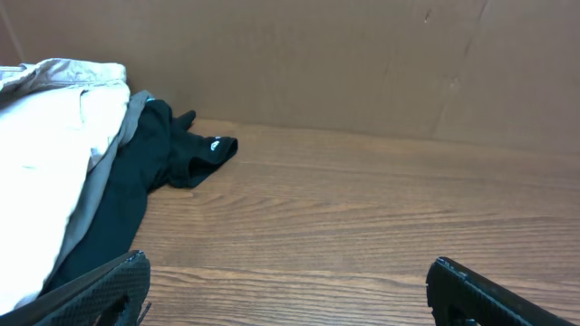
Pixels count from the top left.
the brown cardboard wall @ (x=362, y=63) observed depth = 55.9 centimetres.
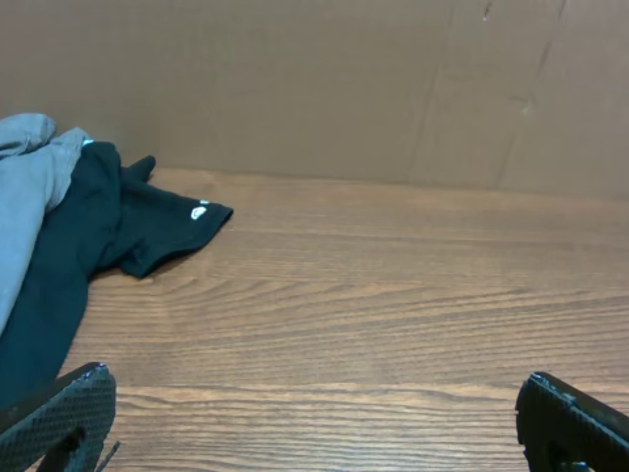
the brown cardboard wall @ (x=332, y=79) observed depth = 54.9 centimetres.
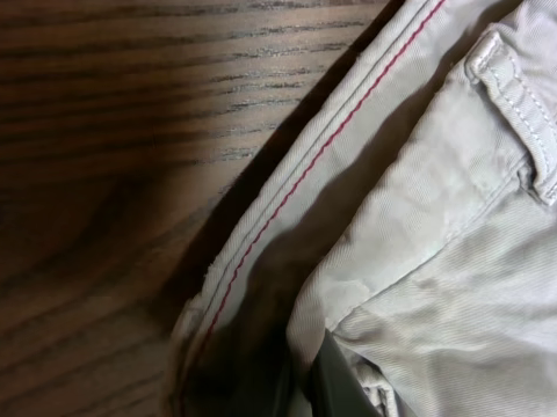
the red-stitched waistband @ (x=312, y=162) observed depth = 10.1 centimetres.
